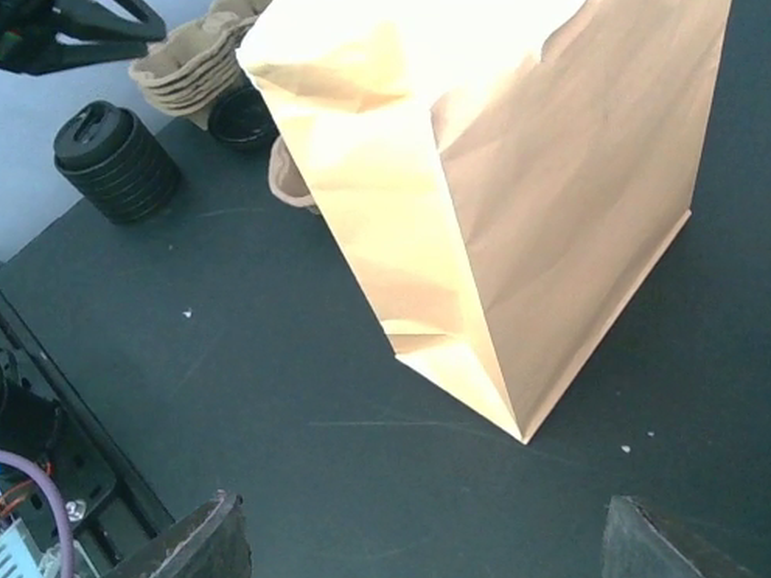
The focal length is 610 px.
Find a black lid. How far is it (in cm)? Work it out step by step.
Pixel: (98, 129)
Edges: (60, 164), (123, 109)
Apparent span = √((123 - 60)² + (164 - 109)²) = 84 px
Physical span ≈ 7.7 cm
Depth = focal length · physical span / apparent span = 610 · 7.7 / 84 = 55.9 cm
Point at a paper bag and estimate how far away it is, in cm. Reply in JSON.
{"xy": [493, 125], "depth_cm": 17.9}
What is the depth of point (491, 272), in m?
0.23
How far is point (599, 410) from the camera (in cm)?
38.0
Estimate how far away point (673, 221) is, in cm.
41.2
